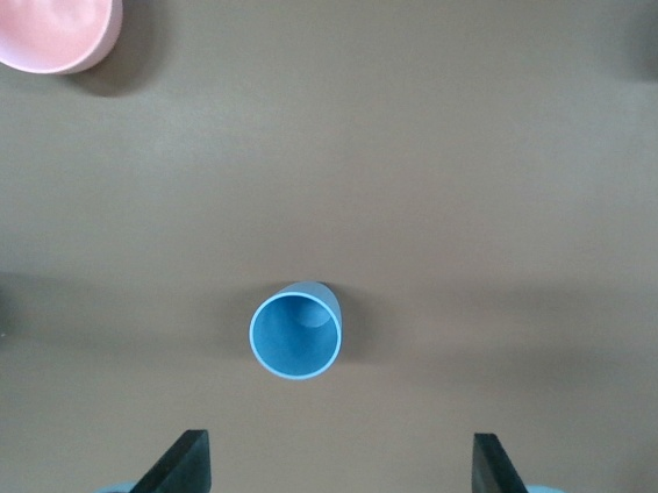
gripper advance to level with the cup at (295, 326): 0.316 metres.
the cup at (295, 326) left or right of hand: Left.
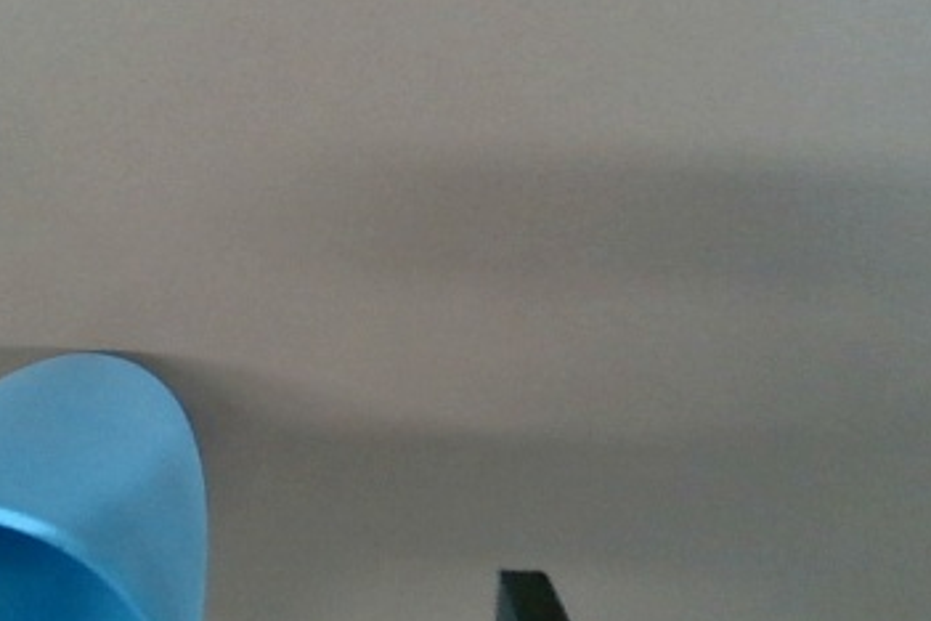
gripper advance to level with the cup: 0.022 metres.
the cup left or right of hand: Left.
